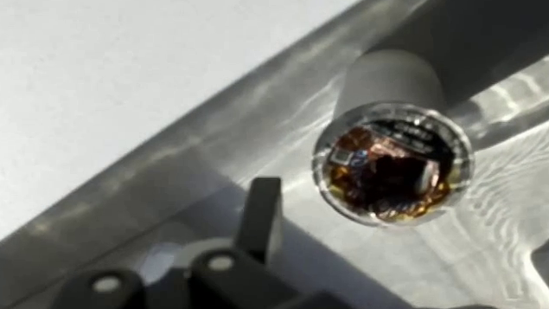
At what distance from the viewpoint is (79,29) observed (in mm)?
231

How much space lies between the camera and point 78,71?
0.794ft

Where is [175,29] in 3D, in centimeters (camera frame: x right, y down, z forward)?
(-3.4, -4.4, 22.5)

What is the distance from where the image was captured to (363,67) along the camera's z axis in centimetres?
21.0

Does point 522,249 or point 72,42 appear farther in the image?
point 522,249

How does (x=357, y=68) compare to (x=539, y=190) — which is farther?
(x=539, y=190)

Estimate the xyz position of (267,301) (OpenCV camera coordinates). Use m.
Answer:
(-0.001, 0.023, 0.102)

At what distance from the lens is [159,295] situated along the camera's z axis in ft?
0.385

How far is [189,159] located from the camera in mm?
261

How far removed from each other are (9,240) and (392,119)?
20.5 centimetres

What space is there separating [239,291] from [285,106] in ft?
0.448

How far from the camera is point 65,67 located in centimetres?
24.2

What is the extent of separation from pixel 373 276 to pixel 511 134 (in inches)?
3.76

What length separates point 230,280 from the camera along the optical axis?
112 mm

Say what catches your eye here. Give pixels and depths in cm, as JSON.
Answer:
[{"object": "foil-topped pod", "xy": [391, 163], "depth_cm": 19.4}, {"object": "shiny tray", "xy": [533, 168], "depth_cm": 23.9}]

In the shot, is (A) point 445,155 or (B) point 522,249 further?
(B) point 522,249

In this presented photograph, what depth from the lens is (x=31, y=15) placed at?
0.230 metres

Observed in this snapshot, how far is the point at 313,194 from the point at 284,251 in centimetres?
3.7
